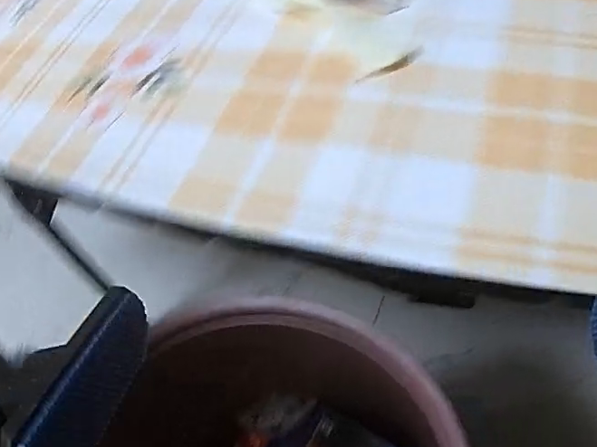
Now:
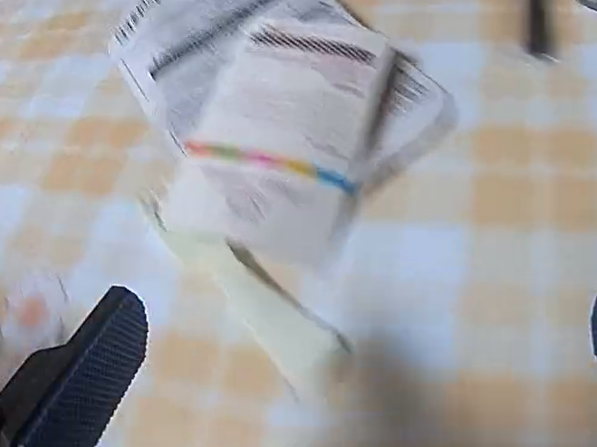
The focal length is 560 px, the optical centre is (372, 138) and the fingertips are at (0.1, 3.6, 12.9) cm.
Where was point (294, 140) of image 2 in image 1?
out of view
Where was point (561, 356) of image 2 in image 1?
[580, 66]
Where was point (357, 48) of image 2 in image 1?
out of view
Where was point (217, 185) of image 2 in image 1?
out of view
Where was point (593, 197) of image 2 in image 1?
out of view
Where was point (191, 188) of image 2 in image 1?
out of view
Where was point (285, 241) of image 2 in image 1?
out of view
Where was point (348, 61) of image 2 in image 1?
out of view
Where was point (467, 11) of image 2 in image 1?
out of view
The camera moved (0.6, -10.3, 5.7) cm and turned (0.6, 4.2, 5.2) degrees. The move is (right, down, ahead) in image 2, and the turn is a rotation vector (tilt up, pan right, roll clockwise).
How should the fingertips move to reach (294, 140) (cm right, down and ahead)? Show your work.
Same point in image 1: out of view, so can't triangulate
Depth: about 21.1 cm
Right of the camera = (x - centre x) * depth / focal length = (294 - 372) * 21.1 / 560 = -2.9 cm
Down from the camera = (y - centre y) * depth / focal length = (140 - 138) * 21.1 / 560 = 0.1 cm
Offset = (right, down, depth) - fingertips = (-2.9, 0.1, 21.1) - (0.1, 3.6, 12.9) = (-3.0, -3.5, 8.2) cm
Between the fingers? no
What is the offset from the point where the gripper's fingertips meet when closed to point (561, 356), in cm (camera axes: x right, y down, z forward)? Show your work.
Same point in image 1: (580, 66)
Lens distortion: too large to triangulate
Depth: about 16.0 cm
Right of the camera: about 6.0 cm
Down from the camera: about 6.9 cm
Offset = (right, down, depth) - fingertips = (6.0, 6.9, 16.0) - (0.1, 3.6, 12.9) = (5.9, 3.3, 3.1) cm
Between the fingers? no
